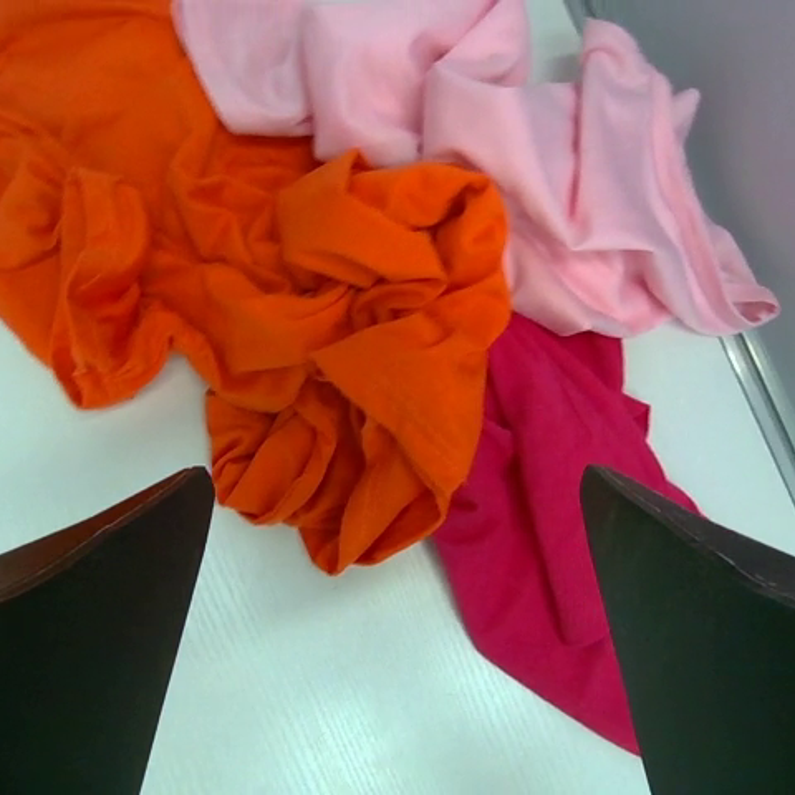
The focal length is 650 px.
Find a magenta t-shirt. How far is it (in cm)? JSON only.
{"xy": [557, 497], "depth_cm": 36.4}
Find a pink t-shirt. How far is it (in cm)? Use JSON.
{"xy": [530, 166], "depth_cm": 31.7}
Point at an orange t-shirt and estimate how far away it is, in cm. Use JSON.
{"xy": [249, 282], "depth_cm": 34.1}
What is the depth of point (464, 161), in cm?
32.3
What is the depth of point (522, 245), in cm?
36.1
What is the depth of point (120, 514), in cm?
11.2
